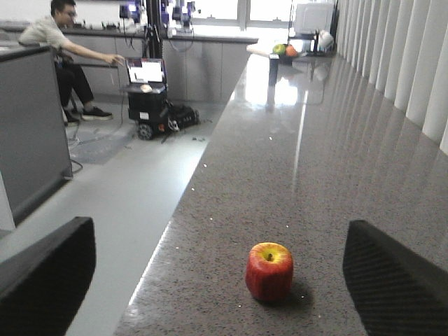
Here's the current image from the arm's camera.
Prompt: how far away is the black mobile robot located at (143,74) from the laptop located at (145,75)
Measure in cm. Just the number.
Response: 2.0

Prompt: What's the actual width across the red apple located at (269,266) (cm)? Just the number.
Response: 5.9

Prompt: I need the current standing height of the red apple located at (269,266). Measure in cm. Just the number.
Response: 6.4

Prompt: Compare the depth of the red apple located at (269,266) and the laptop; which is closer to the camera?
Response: red apple

